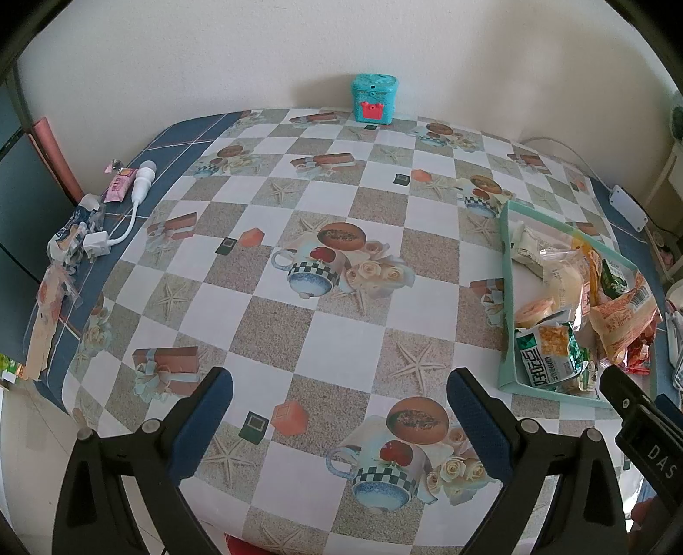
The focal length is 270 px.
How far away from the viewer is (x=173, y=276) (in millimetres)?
274

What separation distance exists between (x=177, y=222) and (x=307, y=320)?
25.0cm

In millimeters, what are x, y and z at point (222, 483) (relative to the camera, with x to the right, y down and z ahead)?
(-99, 168, 156)

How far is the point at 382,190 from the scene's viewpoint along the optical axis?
33.3 cm

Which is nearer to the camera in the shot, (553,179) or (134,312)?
(134,312)

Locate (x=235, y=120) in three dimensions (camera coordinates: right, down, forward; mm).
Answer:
(-238, -362, 498)

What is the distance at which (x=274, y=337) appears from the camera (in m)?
0.23

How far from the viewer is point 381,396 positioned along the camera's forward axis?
0.20 metres

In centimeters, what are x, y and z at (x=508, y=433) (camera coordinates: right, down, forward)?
(5.1, 4.6, 5.9)

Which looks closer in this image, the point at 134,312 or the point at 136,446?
the point at 136,446

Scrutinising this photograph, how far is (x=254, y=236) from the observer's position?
299mm

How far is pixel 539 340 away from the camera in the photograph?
173 millimetres

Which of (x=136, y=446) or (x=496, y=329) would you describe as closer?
(x=136, y=446)

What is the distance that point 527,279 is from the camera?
25.3cm

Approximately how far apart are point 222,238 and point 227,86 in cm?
46.9

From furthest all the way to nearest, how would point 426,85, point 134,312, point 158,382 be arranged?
point 426,85 → point 134,312 → point 158,382

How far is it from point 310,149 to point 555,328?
1.331 feet

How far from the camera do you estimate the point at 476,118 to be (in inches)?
16.95

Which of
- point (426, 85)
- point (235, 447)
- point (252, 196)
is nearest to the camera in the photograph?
point (235, 447)

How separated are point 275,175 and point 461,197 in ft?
0.86

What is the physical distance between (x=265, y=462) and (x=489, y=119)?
65.3cm

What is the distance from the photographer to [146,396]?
19.7cm

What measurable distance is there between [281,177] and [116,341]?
0.31 metres
